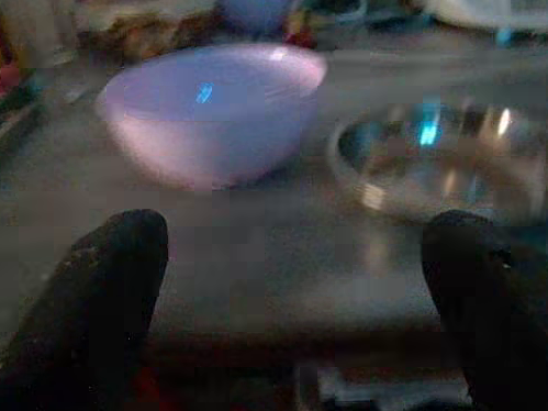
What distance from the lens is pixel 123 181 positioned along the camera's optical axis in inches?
12.13

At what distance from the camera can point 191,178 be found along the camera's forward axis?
0.881ft

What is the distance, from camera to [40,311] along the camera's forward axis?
6.2 cm

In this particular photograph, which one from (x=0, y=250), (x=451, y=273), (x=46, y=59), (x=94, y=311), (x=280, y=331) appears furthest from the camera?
(x=46, y=59)

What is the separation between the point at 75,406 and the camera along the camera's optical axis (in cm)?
6.1

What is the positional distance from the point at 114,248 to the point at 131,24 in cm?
51.4

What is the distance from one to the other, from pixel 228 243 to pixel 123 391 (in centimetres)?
16.8

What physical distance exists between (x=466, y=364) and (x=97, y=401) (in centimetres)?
6.3

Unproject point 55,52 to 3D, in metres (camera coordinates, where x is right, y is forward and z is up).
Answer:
(-0.290, 0.589, 0.204)

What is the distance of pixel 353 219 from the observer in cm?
25.4

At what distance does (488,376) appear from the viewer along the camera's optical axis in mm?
74

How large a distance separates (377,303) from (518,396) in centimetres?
13.9

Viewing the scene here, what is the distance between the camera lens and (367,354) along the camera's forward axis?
204 millimetres

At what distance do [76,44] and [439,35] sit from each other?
47.6 cm

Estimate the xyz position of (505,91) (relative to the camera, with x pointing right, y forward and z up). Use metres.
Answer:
(0.207, 0.402, 0.102)

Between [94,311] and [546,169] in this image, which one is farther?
[546,169]

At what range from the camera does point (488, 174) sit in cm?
27.2

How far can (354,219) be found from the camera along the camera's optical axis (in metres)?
0.25

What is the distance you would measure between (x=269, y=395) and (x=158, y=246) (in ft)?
2.95

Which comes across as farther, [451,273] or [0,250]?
[0,250]

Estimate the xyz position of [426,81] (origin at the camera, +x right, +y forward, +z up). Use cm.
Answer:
(14.8, 43.5, 12.0)

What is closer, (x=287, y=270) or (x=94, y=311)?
(x=94, y=311)

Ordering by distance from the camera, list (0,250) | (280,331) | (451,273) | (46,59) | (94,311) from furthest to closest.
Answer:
(46,59)
(0,250)
(280,331)
(451,273)
(94,311)
